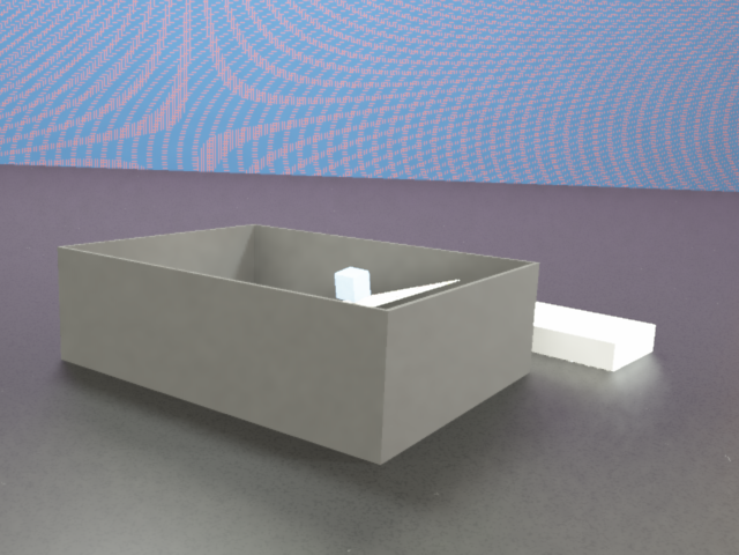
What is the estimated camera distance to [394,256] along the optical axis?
0.89 m

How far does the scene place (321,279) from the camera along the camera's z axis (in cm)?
95.8

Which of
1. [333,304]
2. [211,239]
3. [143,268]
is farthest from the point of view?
[211,239]

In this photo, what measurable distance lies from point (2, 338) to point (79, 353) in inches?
5.80

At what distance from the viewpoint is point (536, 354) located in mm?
892

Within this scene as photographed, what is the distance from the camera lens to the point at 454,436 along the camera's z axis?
2.092ft

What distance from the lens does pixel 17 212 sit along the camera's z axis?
2001 millimetres

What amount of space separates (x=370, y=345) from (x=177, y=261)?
41.3cm

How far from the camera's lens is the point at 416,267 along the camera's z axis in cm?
87.9

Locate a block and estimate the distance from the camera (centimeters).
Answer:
(352, 285), 80.5 centimeters

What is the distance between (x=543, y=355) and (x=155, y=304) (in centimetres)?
45.0

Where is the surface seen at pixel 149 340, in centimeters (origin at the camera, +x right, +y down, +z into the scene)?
(-20.7, 5.9, 70.6)

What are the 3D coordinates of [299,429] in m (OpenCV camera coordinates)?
(-0.057, 0.124, 0.616)

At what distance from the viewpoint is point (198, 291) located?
0.66 meters

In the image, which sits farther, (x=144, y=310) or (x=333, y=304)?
(x=144, y=310)

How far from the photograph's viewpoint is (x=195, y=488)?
0.52 m

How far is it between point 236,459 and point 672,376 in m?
0.51

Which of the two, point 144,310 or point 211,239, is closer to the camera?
point 144,310
